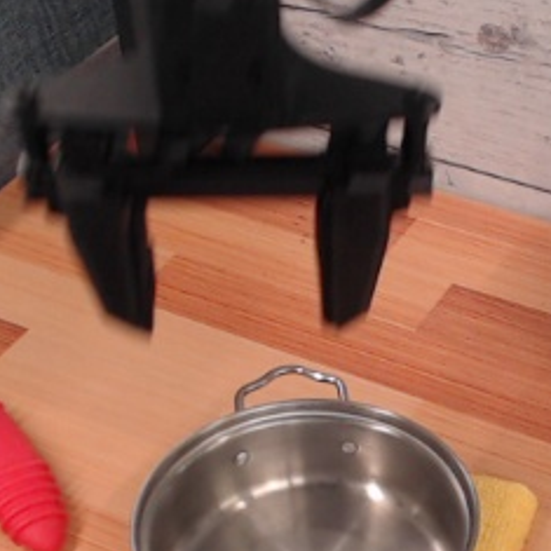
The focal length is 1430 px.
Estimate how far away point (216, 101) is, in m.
0.327
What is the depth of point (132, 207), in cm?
34.6
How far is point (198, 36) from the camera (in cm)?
31.4
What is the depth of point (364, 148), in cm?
34.8
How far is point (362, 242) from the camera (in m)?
0.358
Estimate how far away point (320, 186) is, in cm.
35.6
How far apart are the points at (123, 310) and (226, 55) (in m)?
0.080
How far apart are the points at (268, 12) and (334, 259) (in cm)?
7.0
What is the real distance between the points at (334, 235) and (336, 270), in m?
0.012
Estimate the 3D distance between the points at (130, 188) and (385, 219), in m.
0.063
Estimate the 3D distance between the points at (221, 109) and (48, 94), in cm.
4.4
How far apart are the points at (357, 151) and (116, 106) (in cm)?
5.8
